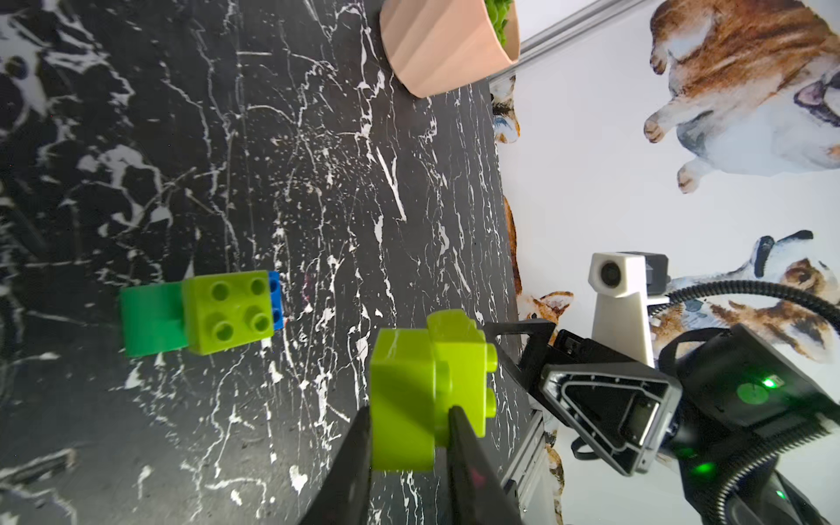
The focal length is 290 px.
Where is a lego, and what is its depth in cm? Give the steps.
Location: (225, 299)
Endpoints: (223, 274), (231, 347)
Apparent span = sqrt((231 - 223)**2 + (347 - 274)**2) = 73 px
Actual span ~ 3.1 cm
Distance = focal length * actual span / apparent span = 290 * 3.1 / 73 = 12.3 cm
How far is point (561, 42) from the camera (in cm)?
60.6
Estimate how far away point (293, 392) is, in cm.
21.1
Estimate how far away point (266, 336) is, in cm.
14.5
